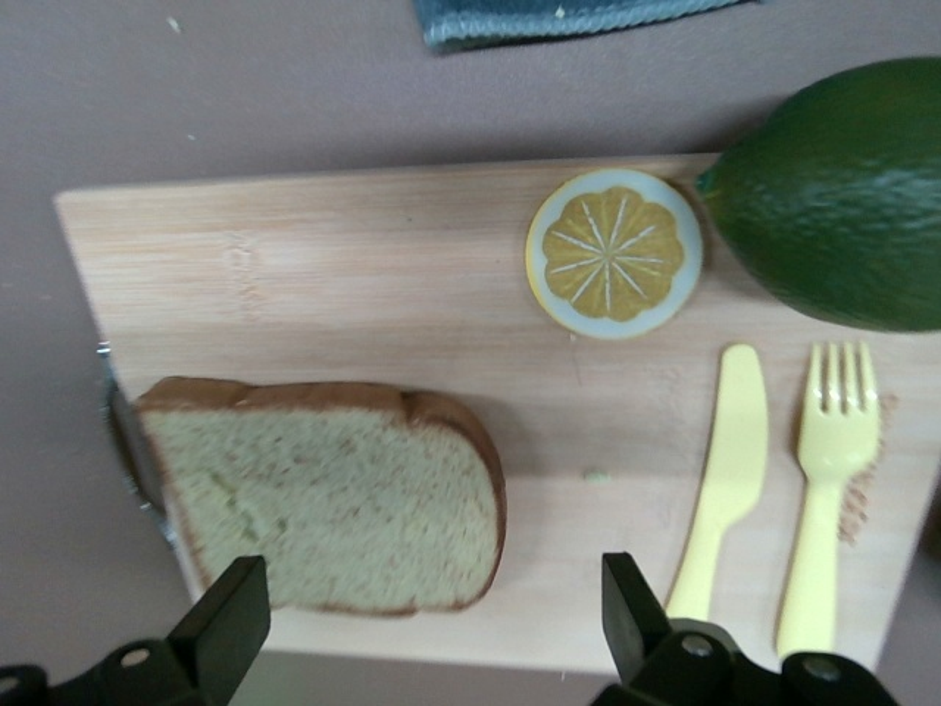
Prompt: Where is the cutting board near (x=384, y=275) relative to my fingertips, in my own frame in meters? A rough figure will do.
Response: Left by 0.02 m, then up by 0.08 m, then forward by 0.06 m

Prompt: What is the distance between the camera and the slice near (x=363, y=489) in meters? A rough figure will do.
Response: 0.23 m

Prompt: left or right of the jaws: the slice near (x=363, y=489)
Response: Left

